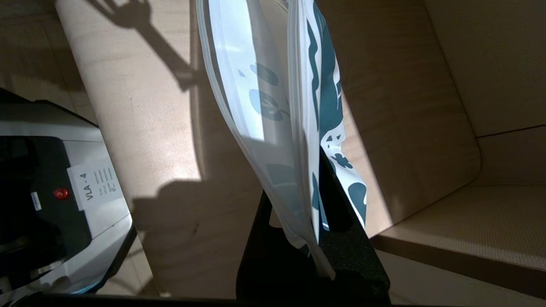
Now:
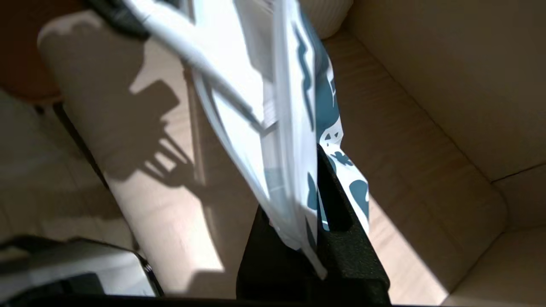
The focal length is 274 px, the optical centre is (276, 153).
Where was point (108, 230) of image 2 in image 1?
[82, 105]
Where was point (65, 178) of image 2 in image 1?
[40, 37]
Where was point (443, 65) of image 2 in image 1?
out of view
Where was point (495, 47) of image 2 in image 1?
out of view
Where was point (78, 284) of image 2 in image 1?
[43, 147]
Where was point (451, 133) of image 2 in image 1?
[457, 75]
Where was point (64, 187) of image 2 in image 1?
[37, 47]
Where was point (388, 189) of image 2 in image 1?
[371, 113]
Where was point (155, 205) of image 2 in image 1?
[109, 54]
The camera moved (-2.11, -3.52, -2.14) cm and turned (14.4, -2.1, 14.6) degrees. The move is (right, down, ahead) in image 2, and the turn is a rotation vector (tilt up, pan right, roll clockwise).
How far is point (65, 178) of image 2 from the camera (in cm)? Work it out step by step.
Match in image 1: (40, 37)
Lens distortion: too large to triangulate
Depth ≈ 97.6 cm
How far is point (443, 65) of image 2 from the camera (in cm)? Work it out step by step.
Match in image 1: out of view, so can't triangulate
Depth ≈ 31.3 cm
